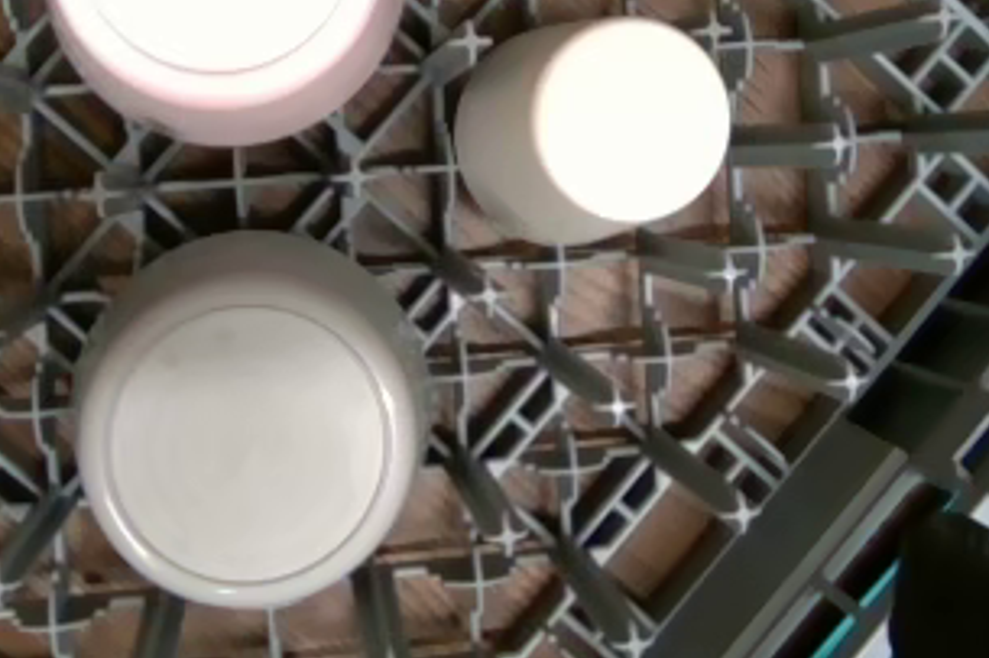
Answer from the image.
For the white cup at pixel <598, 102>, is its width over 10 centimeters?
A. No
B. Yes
A

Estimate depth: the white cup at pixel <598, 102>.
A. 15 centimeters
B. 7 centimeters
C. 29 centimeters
C

